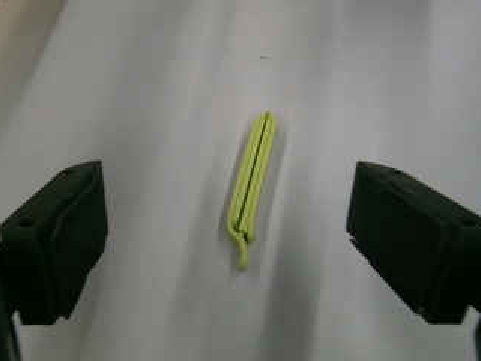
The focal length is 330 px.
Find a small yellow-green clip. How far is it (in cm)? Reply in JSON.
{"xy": [251, 184], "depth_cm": 13.8}
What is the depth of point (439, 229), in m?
0.07
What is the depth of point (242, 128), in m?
0.16
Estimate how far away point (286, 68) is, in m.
0.16
